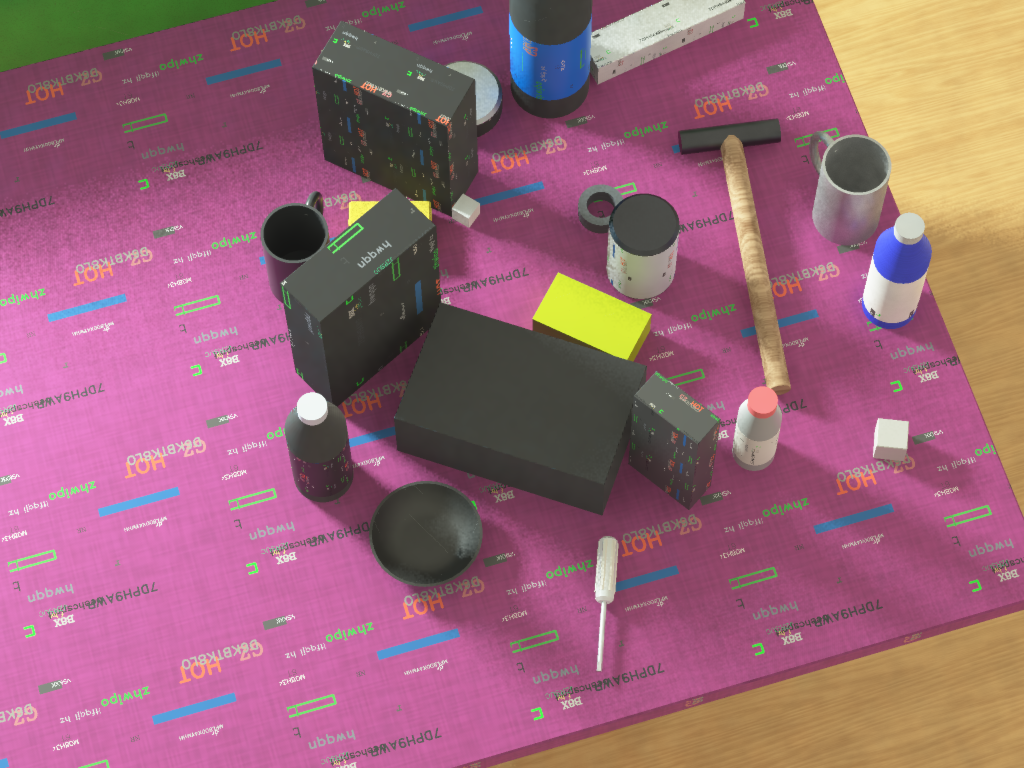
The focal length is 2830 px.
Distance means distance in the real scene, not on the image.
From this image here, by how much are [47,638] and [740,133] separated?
3.034ft

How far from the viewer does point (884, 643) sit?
113.45 inches

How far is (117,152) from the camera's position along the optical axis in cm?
312.1

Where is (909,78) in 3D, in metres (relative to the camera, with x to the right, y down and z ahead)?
(0.591, -0.454, 4.201)

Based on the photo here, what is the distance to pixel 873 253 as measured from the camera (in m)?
2.942

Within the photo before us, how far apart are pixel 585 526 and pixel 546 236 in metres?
0.341

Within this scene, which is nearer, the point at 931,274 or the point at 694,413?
the point at 694,413

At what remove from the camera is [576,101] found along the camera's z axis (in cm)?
312.4

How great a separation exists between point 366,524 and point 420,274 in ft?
0.876

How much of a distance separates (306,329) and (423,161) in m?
0.259

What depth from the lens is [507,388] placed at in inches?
114.41

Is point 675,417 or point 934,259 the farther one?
point 934,259

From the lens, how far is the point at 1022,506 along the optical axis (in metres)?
3.916

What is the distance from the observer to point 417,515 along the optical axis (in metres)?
2.935

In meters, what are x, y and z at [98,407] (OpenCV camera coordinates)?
(-0.438, 0.025, 2.993)

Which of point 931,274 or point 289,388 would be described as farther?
point 931,274

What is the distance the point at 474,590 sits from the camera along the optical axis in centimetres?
290.5
